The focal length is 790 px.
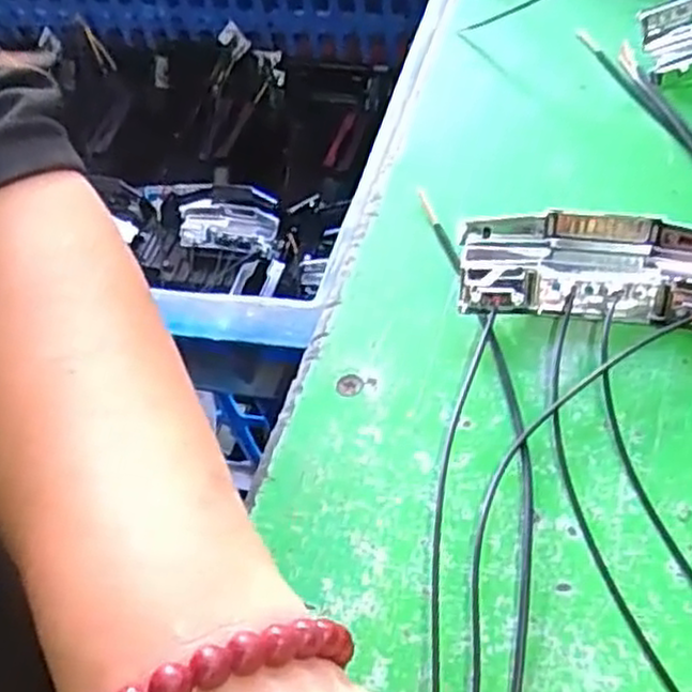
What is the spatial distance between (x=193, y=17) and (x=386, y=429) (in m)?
0.873

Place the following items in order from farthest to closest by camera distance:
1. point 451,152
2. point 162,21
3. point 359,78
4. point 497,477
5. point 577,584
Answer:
1. point 162,21
2. point 359,78
3. point 451,152
4. point 497,477
5. point 577,584

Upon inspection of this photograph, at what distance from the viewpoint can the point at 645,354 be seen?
0.864 ft

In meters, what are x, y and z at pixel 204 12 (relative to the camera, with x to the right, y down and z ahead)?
(-0.168, -0.402, 0.987)

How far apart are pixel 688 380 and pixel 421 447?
93 mm

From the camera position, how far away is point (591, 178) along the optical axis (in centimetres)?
32.8

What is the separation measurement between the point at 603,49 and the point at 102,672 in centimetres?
34.0

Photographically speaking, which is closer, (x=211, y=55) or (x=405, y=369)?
(x=405, y=369)

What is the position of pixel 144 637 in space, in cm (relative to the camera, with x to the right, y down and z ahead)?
(-4.0, 5.9, 15.9)

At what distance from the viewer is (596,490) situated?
0.782 ft

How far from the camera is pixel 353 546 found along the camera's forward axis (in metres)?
0.239

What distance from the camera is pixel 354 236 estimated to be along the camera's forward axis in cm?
32.2

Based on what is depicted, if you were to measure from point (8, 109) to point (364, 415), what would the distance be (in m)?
0.145

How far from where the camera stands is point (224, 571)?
174 millimetres

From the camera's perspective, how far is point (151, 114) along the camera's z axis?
1011 millimetres

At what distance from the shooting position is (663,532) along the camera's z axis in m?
0.227

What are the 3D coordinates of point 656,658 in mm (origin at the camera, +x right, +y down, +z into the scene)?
(85, 85, 206)

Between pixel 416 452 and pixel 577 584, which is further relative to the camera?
pixel 416 452

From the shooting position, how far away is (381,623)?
0.224m

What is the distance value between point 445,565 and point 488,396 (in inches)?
2.42

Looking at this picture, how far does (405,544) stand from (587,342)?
0.320ft

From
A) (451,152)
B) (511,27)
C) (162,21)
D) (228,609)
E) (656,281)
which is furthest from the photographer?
(162,21)

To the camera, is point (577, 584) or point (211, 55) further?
point (211, 55)
